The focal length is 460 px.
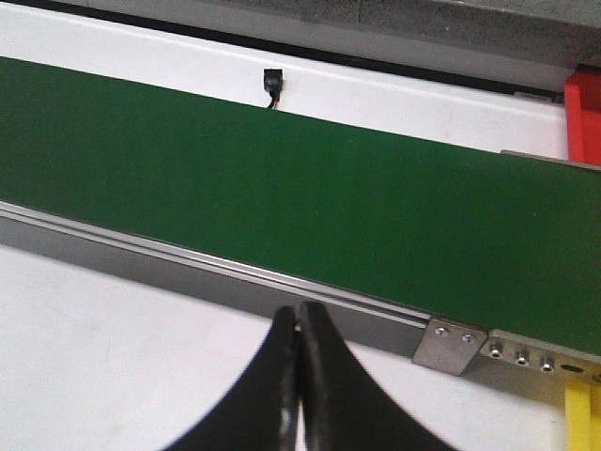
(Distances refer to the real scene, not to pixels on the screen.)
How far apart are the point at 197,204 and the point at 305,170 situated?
0.274 feet

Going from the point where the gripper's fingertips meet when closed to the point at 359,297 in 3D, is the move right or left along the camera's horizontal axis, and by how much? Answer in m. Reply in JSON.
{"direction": "right", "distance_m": 0.035}

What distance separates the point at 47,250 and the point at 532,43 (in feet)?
1.569

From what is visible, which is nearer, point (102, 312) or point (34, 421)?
point (34, 421)

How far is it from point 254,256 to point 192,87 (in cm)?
29.2

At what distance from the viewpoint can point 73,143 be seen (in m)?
0.369

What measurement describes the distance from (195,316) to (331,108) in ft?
0.871

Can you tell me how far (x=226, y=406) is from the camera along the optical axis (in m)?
0.072

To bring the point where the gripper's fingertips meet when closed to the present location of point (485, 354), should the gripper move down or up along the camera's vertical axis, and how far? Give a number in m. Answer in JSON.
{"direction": "down", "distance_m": 0.052}

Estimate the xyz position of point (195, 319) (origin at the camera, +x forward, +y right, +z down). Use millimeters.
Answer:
(353, -78, 80)

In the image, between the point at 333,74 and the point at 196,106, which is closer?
the point at 196,106

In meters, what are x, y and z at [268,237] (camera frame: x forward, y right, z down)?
(0.311, -0.020, 0.015)

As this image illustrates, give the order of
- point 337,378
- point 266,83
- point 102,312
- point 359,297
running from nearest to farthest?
point 337,378 < point 359,297 < point 102,312 < point 266,83

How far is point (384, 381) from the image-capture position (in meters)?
0.322

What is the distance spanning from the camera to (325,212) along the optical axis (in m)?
0.323

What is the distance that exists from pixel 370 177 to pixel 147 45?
376 mm

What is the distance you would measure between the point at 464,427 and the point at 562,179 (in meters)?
0.187

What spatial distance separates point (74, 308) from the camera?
0.360m

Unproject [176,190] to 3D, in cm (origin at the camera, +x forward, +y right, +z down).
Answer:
(33.8, -8.9, -1.8)

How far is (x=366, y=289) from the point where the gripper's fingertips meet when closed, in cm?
17.5

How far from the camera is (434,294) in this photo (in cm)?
28.4

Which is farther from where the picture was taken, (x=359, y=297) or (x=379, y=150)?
(x=379, y=150)

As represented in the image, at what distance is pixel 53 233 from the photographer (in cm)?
34.9

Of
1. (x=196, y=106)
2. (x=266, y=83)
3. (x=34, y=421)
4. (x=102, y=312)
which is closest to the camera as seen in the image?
(x=34, y=421)

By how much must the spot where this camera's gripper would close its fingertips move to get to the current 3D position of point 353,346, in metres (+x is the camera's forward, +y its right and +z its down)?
(0.221, 0.038, 0.064)

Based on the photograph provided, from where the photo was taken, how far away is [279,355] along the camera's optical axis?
0.087 meters

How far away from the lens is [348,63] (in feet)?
1.791
